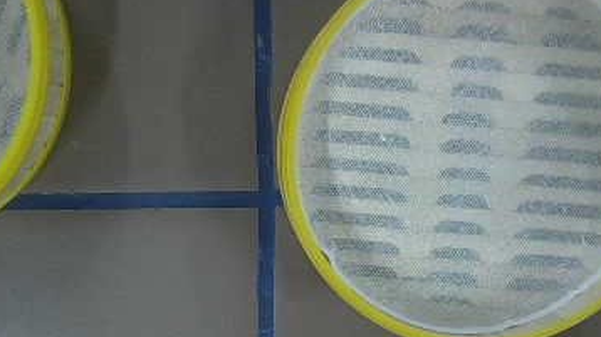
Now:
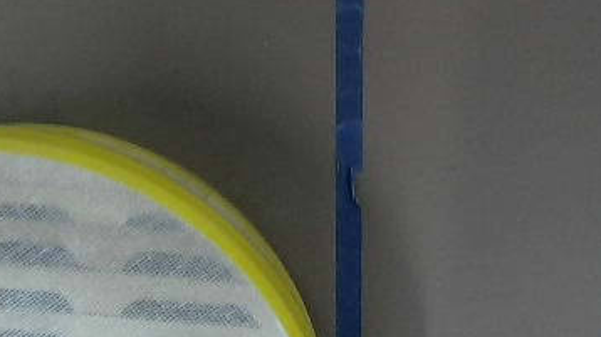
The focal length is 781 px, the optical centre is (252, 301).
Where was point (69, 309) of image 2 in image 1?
[503, 69]
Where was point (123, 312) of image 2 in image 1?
[536, 71]
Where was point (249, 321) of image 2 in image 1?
out of view
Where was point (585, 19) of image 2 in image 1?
out of view
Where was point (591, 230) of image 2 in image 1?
out of view
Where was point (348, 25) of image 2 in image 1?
out of view
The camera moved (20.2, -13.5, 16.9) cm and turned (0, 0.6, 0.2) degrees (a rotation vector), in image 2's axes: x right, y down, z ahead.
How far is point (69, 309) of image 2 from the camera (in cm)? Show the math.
Match in image 1: (503, 69)
Lens distortion: small
Corrected for the turn = (503, 69) rotated by (0, -0.6, -0.2) degrees = (493, 69)
Disparity in x = 493 - 69 = 424 px
Pixels from centre = 493 - 252 = 241 px
Depth = (focal length * move right - pixels from centre * move ahead) / disparity = (781 * 20.2 - 241 * 16.9) / 424 = (15776.2 - 4072.9) / 424 = 11703.3 / 424 = 27.6 cm
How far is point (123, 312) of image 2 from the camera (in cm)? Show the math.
Match in image 1: (536, 71)
Lens distortion: small
Corrected for the turn = (536, 71) rotated by (0, -0.6, -0.2) degrees = (526, 71)
Disparity in x = 526 - 123 = 403 px
Pixels from centre = 526 - 252 = 274 px
Depth = (focal length * move right - pixels from centre * move ahead) / disparity = (781 * 20.2 - 274 * 16.9) / 403 = (15776.2 - 4630.6) / 403 = 11145.6 / 403 = 27.7 cm
